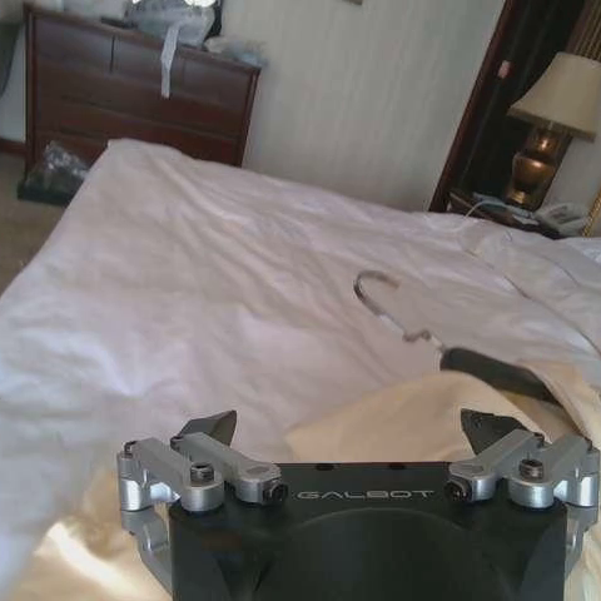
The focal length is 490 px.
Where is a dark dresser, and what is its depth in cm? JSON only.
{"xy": [92, 71], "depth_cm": 256.1}
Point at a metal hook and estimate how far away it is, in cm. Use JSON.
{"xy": [378, 276], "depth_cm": 105.3}
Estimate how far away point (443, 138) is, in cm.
371.0
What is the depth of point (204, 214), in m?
1.109
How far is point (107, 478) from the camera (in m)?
0.392
